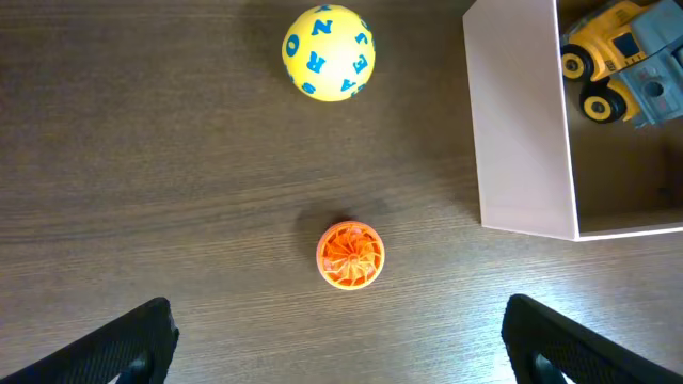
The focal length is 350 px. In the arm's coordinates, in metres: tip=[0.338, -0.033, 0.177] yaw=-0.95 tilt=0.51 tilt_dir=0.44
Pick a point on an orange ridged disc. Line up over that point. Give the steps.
Orange ridged disc: pixel (349, 255)
Going straight down, the gripper lands at: (318, 248)
Offset right in the picture ~ 0.022 m
Offset up in the picture ~ -0.005 m
Picture right, in the arm's axes = (cos(yaw), sin(yaw)) = (cos(-0.95), sin(-0.95)) = (0.582, -0.813)
Picture up, in the arm's axes = (-sin(yaw), cos(yaw)) = (0.813, 0.582)
Move = offset right * picture right + offset up * picture up = 0.022 * (0.582, -0.813) + (-0.005) * (0.813, 0.582) = (0.009, -0.021) m
Goal = tip + move = (0.338, -0.033) + (0.009, -0.021) = (0.347, -0.054) m
Distance to move = sqrt(0.009**2 + (-0.021)**2) = 0.023 m
Lined up to begin with (within 0.02 m)? 0.023 >= 0.02, so no
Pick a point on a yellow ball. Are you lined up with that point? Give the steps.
Yellow ball: pixel (328, 44)
Going straight down, the gripper lands at: (318, 248)
Offset right in the picture ~ 0.003 m
Offset up in the picture ~ 0.136 m
Picture right, in the arm's axes = (cos(yaw), sin(yaw)) = (cos(-0.95), sin(-0.95)) = (0.582, -0.813)
Picture up, in the arm's axes = (-sin(yaw), cos(yaw)) = (0.813, 0.582)
Move = offset right * picture right + offset up * picture up = 0.003 * (0.582, -0.813) + 0.136 * (0.813, 0.582) = (0.112, 0.077) m
Goal = tip + move = (0.338, -0.033) + (0.112, 0.077) = (0.450, 0.044) m
Distance to move = sqrt(0.112**2 + 0.077**2) = 0.136 m
Lined up (within 0.02 m)? 0.136 >= 0.02, so no
